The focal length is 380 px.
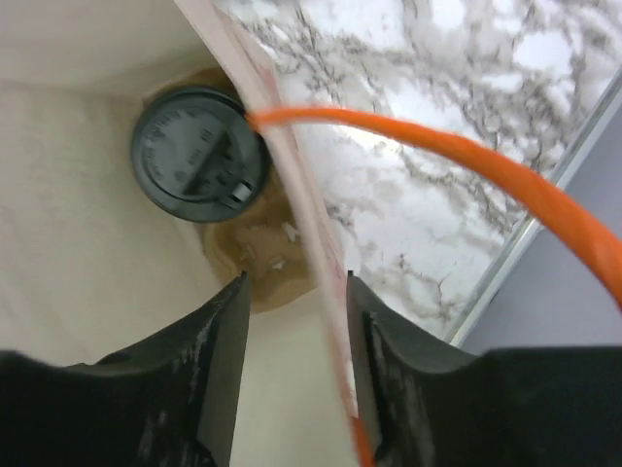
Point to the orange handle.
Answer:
(459, 159)

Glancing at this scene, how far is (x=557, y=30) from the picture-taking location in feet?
1.147

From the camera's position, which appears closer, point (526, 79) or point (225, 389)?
point (225, 389)

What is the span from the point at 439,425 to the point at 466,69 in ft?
1.243

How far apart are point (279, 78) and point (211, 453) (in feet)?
1.110

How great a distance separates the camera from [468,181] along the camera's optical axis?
0.384 m

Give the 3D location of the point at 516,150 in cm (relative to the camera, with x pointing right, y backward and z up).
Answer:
(20.1, -37.6, 8.4)

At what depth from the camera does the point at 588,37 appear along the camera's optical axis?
350 millimetres

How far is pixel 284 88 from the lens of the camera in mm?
365

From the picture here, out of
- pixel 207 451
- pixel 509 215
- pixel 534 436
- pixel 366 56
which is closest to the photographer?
pixel 534 436

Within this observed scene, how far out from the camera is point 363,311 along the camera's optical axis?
4.16 inches

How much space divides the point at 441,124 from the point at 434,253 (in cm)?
13.1

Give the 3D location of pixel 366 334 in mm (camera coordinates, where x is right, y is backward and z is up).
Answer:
(14, -101, -26)

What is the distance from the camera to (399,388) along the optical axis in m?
0.064

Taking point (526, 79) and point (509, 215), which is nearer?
point (526, 79)

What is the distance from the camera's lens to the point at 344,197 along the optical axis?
0.390 m

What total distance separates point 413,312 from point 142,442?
0.387 m

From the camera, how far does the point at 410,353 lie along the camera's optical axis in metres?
0.075
